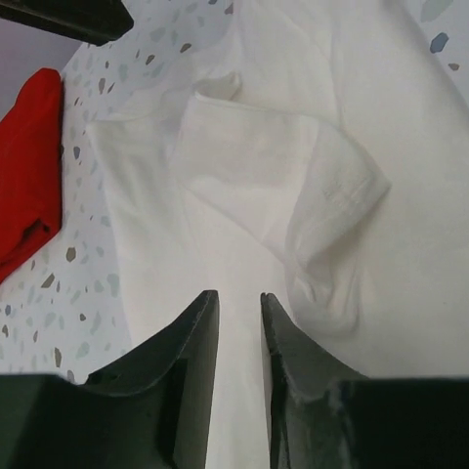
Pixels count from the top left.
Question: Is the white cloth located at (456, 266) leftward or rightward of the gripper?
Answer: right

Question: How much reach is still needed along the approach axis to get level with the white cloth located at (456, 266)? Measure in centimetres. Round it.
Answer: 1

